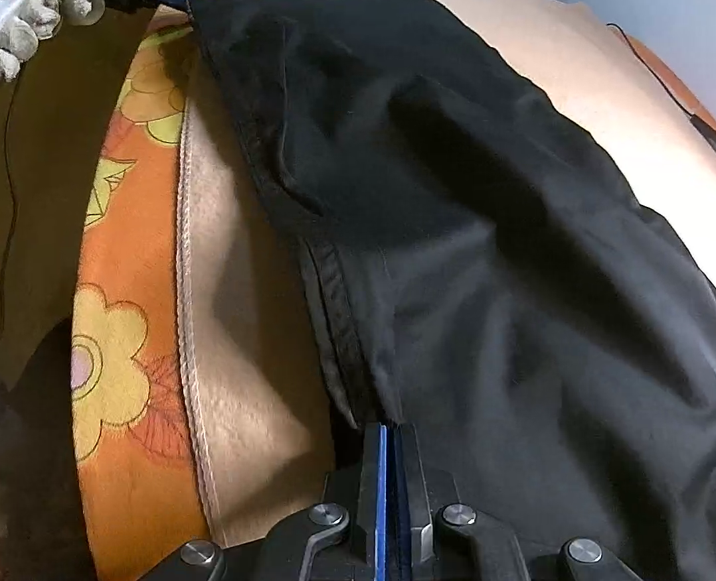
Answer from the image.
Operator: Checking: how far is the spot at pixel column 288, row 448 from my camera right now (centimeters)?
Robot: 12.9
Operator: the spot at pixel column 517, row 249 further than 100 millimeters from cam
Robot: Yes.
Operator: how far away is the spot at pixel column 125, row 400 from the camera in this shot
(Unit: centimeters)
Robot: 12.7
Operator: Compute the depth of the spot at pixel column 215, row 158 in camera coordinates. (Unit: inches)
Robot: 7.2
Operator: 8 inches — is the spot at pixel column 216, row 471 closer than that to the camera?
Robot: Yes.
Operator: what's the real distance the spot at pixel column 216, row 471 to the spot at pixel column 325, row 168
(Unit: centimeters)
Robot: 12.7
